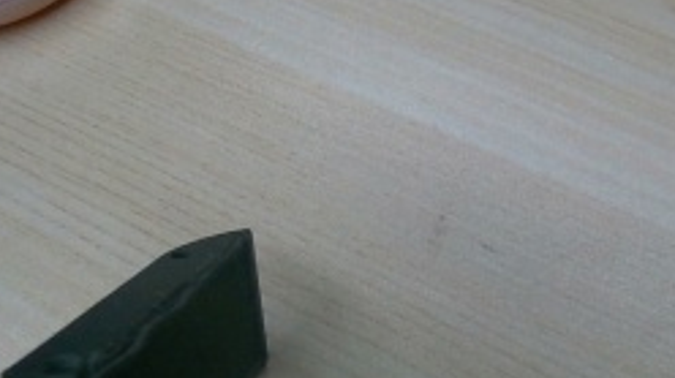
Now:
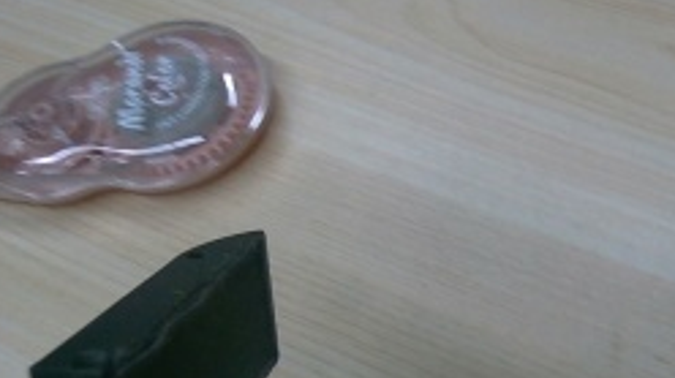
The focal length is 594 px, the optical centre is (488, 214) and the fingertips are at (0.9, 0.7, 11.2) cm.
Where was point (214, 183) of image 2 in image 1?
[12, 29]
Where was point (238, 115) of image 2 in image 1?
out of view
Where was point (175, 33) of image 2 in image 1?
out of view
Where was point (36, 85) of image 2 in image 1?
out of view
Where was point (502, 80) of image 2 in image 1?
out of view
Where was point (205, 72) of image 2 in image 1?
out of view
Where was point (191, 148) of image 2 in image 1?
out of view
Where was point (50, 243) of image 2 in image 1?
out of view
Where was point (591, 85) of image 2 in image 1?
out of view
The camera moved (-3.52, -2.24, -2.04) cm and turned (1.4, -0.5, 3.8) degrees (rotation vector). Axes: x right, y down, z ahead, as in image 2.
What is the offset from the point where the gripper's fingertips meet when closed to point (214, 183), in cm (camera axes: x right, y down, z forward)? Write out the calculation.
Match in image 1: (12, 29)
Lens distortion: small
Without the rotation = (12, 29) rotated by (-1.4, 0.5, -3.8) degrees = (13, 77)
Parallax in x = 13 − 214 = -201 px
Pixels from centre = 13 − 488 = -475 px
Depth = (focal length × move right − pixels from centre × move ahead) / parallax = (594 × (-3.52) − (-475) × (-2.04)) / (-201) = (-2090.88 − 969) / (-201) = -3059.88 / (-201) = 15.2 cm
Right of the camera = (x − centre x) × depth / focal length = (214 − 488) × 15.2 / 594 = -7.0 cm
Down from the camera = (y − centre y) × depth / focal length = (183 − 214) × 15.2 / 594 = -0.8 cm
Offset = (right, down, depth) − fingertips = (-7.0, -0.8, 15.2) − (0.9, 0.7, 11.2) = (-7.9, -1.5, 4.0) cm
If I closed now, would that point be between the fingertips? no
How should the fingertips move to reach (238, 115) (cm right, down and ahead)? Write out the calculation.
Match in image 1: out of view, so can't triangulate
Depth by eye ≈ 15.2 cm
Right of the camera = (x − centre x) × depth / focal length = (238 − 488) × 15.2 / 594 = -6.4 cm
Down from the camera = (y − centre y) × depth / focal length = (115 − 214) × 15.2 / 594 = -2.5 cm
Offset = (right, down, depth) − fingertips = (-6.4, -2.5, 15.2) − (0.9, 0.7, 11.2) = (-7.3, -3.2, 4.0) cm
If I closed now, would that point be between the fingertips? no
